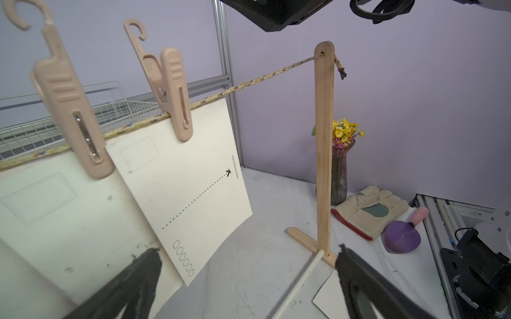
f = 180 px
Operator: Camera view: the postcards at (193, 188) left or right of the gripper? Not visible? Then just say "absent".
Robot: left
